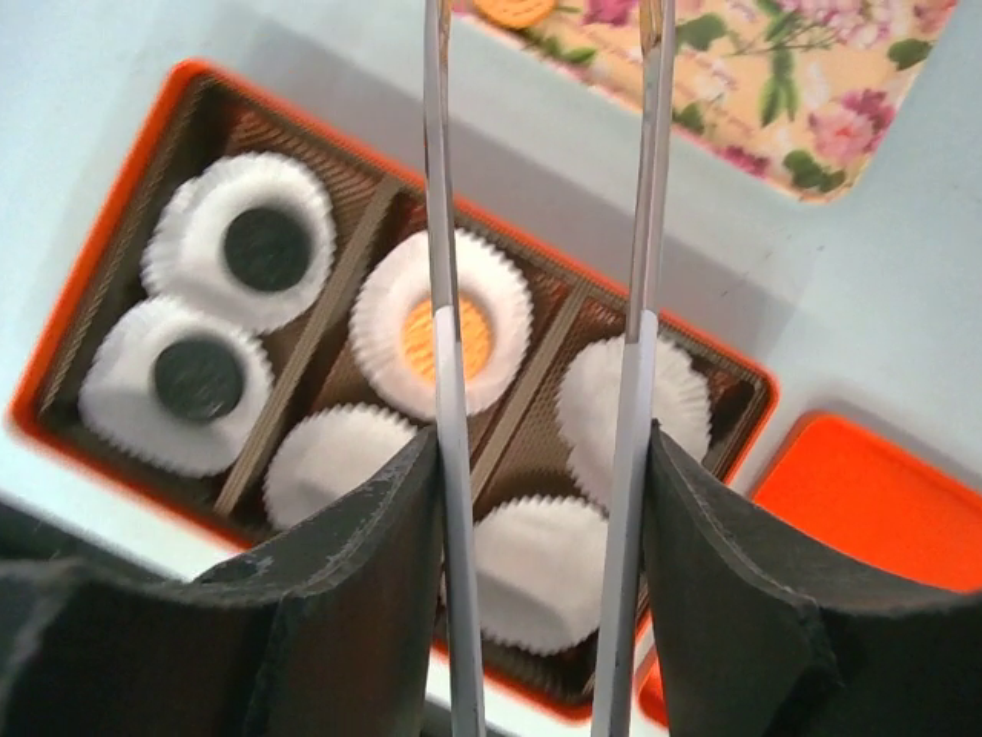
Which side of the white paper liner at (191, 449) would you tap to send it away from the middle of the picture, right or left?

Right

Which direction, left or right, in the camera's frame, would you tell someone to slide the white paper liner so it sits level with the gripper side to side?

Right

